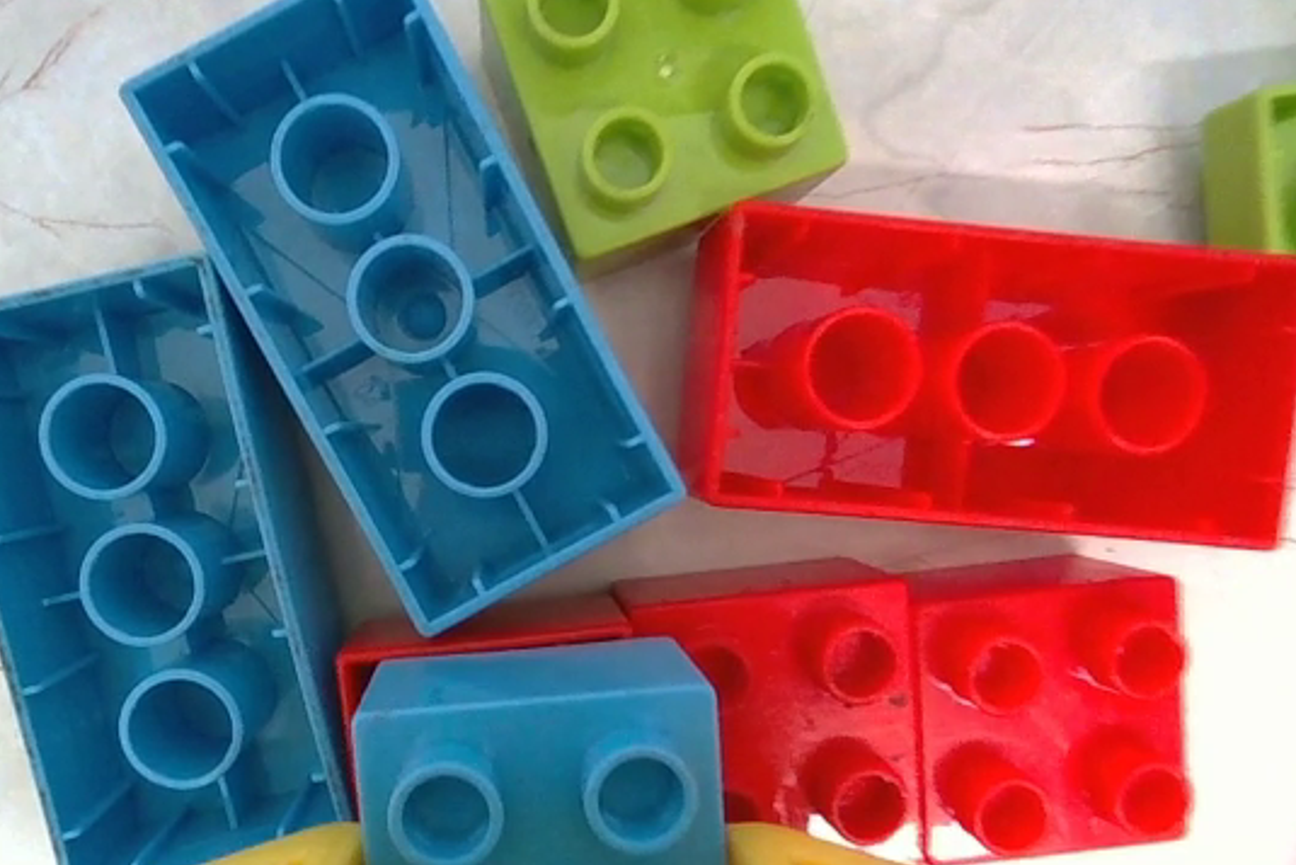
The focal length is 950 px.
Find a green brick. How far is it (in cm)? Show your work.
Location: (648, 52)
Endpoints: (520, 131), (803, 22)
Apparent size = sqrt((803 - 520)^2 + (131 - 22)^2) = 303 px
Actual size ≈ 3.2 cm
Distance = focal length * actual size / apparent size = 950 * 3.2 / 303 = 10.0 cm
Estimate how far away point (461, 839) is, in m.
0.081
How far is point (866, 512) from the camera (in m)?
0.102
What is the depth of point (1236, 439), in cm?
10.3
